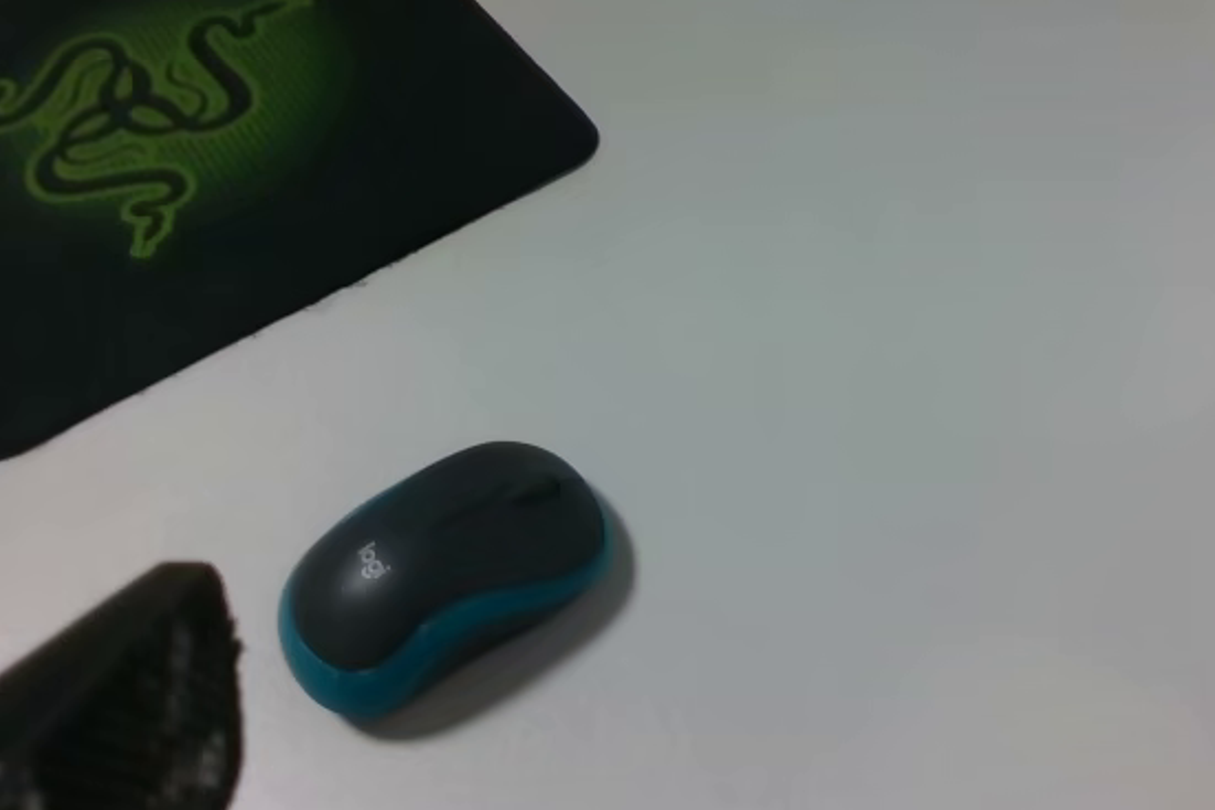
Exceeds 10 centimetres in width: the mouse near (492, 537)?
no
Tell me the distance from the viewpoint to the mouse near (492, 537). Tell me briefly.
Roughly 37.9 centimetres from the viewpoint.
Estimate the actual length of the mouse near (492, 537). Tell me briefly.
Somewhere around 9.7 centimetres.
